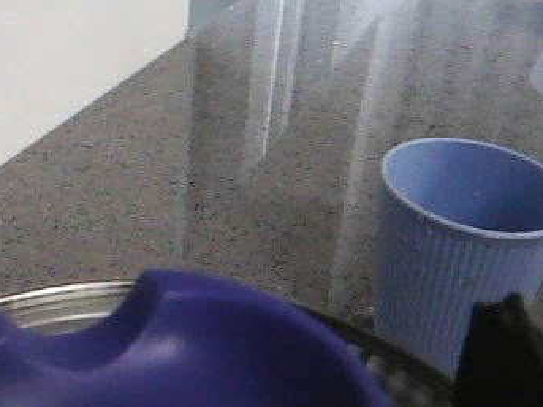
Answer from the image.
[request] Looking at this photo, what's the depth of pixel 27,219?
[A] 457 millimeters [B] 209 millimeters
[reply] A
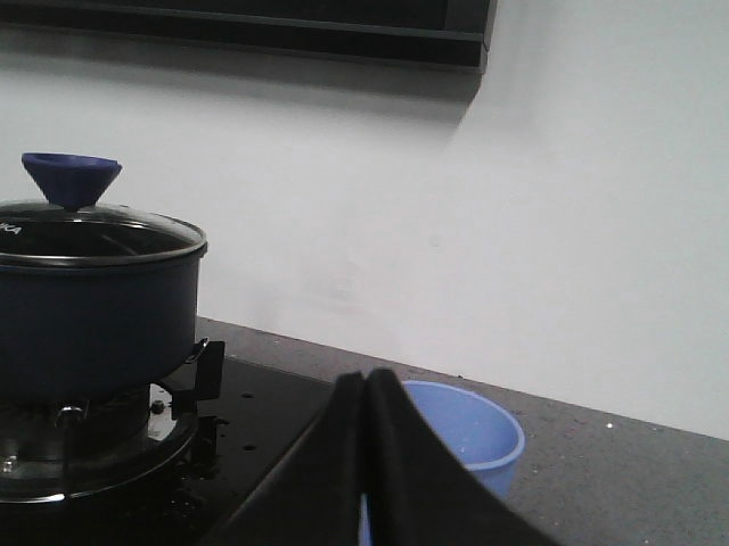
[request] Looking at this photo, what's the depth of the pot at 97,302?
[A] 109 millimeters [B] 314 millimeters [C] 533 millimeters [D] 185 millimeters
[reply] B
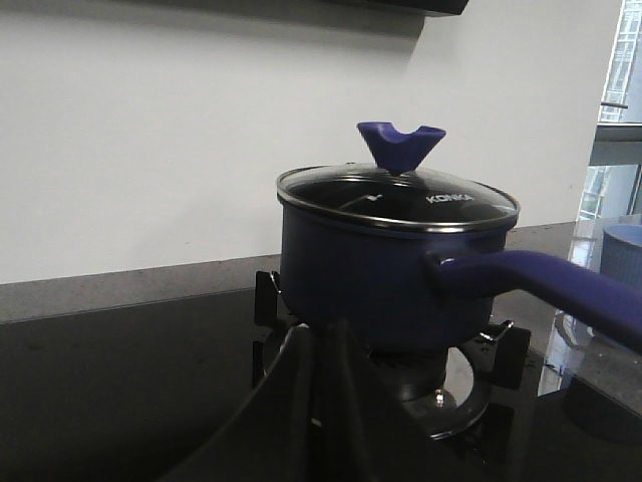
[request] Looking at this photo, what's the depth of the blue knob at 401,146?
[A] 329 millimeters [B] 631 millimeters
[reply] A
